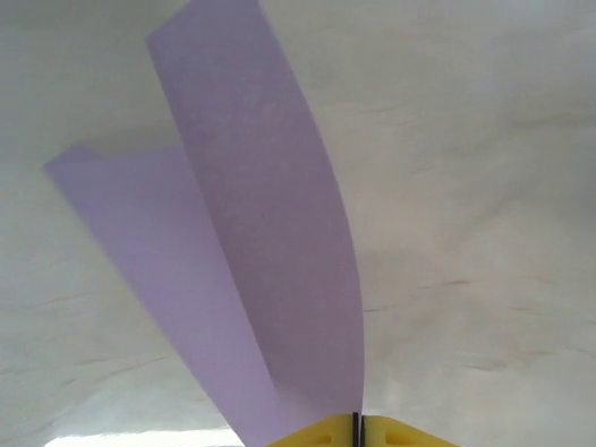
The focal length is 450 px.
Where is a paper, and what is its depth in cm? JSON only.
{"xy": [250, 136], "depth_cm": 17.7}
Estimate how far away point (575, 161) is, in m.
0.231
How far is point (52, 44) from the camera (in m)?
0.151
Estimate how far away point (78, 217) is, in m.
0.161
